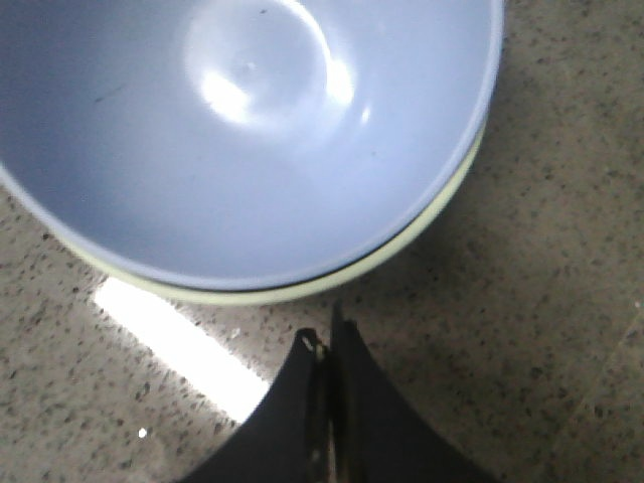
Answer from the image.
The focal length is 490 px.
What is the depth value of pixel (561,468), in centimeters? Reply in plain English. From the viewpoint of this photo, pixel (561,468) is 16.1 centimeters away.
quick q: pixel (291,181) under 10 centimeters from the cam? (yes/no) No.
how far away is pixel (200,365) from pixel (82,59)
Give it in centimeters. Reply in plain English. distance from pixel (82,59) to pixel (200,365) is roughly 10.7 centimeters
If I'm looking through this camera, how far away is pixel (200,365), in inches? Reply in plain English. Pixel (200,365) sits 6.9 inches from the camera.
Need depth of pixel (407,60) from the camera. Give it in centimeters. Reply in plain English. Pixel (407,60) lies at roughly 15.4 centimeters from the camera.
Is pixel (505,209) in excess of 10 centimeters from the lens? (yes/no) Yes.
